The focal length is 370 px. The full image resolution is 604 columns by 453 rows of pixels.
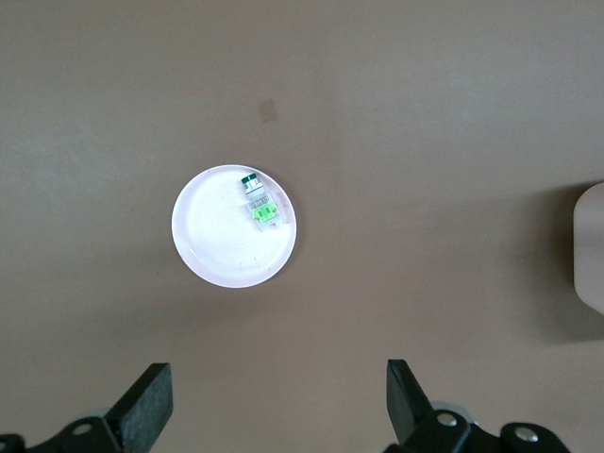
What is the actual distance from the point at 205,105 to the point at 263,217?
0.606 ft

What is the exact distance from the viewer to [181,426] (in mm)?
616

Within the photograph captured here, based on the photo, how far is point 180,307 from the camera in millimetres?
581

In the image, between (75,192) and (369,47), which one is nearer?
(369,47)

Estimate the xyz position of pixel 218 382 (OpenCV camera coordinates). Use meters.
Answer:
(-0.143, 0.251, 0.602)

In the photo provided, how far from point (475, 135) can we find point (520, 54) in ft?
0.41

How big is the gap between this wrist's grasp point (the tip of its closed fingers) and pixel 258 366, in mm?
466

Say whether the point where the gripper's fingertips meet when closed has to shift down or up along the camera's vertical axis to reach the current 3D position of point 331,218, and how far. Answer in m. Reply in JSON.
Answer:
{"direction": "up", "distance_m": 0.081}

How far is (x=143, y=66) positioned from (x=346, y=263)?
0.41 m

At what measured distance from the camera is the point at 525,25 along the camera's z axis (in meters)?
0.51

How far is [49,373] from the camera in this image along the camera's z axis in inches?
23.65

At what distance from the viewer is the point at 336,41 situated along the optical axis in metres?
0.52

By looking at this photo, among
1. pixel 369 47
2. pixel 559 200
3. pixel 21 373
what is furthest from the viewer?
pixel 21 373

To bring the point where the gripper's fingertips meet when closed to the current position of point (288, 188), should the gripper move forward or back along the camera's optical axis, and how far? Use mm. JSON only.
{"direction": "forward", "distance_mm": 385}

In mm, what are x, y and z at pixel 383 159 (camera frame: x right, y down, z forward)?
(116, -106, 541)

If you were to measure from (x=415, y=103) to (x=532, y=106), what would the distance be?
0.562 ft

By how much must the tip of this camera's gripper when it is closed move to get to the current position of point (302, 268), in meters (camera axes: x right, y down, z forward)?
(0.006, -0.004, 0.405)

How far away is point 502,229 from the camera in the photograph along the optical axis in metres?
0.56

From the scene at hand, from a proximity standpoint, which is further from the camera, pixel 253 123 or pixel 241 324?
pixel 241 324

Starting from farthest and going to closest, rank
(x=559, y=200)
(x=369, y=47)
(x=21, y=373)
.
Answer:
(x=21, y=373), (x=559, y=200), (x=369, y=47)

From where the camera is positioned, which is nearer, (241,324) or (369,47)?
(369,47)

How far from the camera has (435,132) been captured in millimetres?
535

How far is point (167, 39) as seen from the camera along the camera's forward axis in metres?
0.52

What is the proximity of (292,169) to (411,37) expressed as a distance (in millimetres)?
252

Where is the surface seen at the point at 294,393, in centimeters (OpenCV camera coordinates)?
(-1.7, 26.9, 60.4)

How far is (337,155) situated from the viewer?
541 millimetres

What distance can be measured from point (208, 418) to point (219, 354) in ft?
0.39
